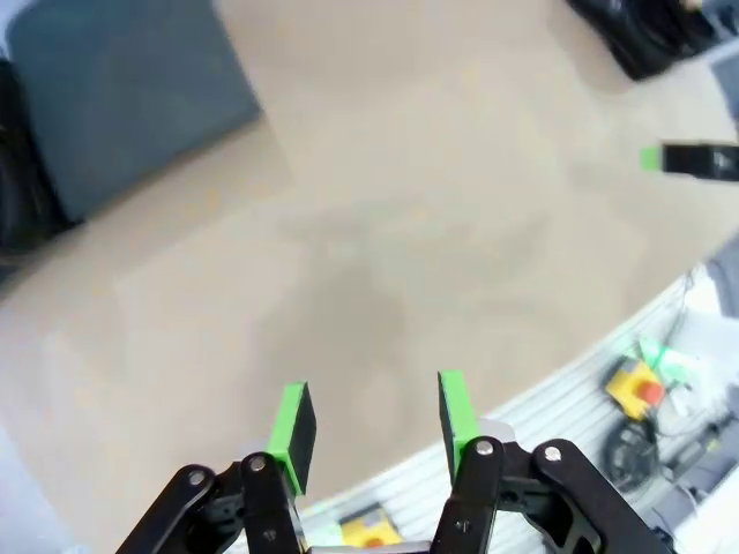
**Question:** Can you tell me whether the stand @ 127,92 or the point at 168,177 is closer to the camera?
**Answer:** stand @ 127,92

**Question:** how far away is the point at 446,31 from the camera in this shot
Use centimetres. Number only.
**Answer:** 42.9

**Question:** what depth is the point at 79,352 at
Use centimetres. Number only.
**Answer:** 38.7

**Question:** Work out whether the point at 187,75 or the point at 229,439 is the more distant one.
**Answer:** point at 229,439

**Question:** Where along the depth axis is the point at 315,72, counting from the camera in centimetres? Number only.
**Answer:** 41.3

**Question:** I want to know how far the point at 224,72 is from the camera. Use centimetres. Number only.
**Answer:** 33.2

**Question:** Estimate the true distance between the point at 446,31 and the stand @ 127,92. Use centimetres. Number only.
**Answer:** 35.6

